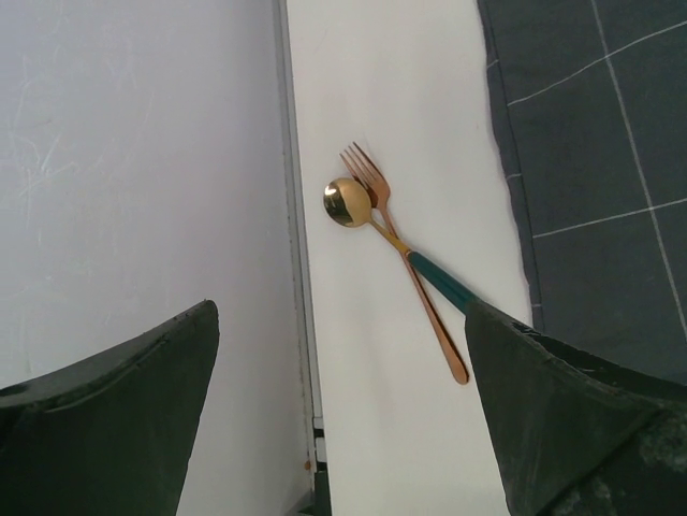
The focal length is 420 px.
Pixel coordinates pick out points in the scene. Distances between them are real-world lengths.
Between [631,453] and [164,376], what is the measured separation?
0.099 meters

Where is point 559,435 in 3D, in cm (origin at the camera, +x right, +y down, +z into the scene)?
(4.4, 3.6, 8.5)

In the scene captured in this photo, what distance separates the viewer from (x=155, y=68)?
0.392 m

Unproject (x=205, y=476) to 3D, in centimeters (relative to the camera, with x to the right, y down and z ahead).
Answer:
(-11.9, 18.4, 35.0)

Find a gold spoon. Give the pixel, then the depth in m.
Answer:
[348, 202], 0.352 m

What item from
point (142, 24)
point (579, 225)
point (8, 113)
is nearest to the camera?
point (579, 225)

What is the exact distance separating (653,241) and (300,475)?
37.4 cm

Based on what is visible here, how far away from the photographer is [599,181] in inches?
9.94

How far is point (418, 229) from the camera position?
1.091 feet

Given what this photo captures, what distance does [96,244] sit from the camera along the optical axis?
1.046ft

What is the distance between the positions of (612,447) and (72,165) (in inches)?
14.61

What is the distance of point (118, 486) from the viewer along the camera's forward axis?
0.276 ft

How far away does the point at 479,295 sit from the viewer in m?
0.296

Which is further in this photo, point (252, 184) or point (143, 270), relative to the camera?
point (252, 184)

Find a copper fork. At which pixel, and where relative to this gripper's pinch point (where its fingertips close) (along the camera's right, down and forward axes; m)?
[370,177], offset (0.023, -0.089, 0.214)

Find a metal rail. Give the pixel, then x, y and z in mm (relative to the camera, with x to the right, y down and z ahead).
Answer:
(294, 215), at (-59, -49, 475)

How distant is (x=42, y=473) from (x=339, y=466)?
32.7 centimetres

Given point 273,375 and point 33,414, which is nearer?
point 33,414

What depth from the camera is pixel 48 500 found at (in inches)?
2.68

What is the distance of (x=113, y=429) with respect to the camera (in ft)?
0.269
